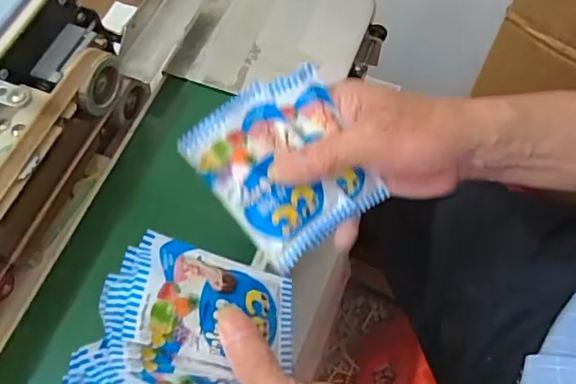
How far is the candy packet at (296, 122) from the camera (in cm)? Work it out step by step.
Edges: (233, 95), (335, 230)
True size ≈ 10.6 cm
Apparent size = √((335 − 233)² + (230 − 95)²) = 169 px
Focal length ≈ 560 px
Distance = focal length × true size ÷ apparent size = 560 × 10.6 ÷ 169 = 35.1 cm
